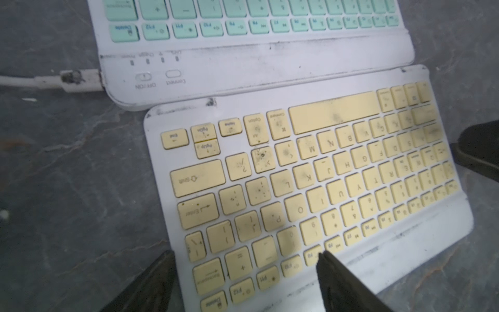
<question>what's the side-to-side gap from the fingers to the wireless keyboard near (179, 50)
Measure in m. Reply in plain English.</question>
<answer>0.042 m to the left to line up with the wireless keyboard near (179, 50).</answer>
<question>Tell me the gap between the fingertips and the green keyboard near (141, 20). Measure in m. Answer in a sentence.</question>
<answer>I'd put it at 0.142 m.</answer>
<question>how far up or down should you move the gripper, in its own frame, to line up on the wireless keyboard near (179, 50), in m? Tell me briefly.</question>
<answer>Estimate: 0.095 m up.</answer>
<question>Distance the end effector must still advance to come level with the wireless keyboard near (179, 50), in m? Tell me briefly.</question>
<answer>Looks like 0.060 m.</answer>
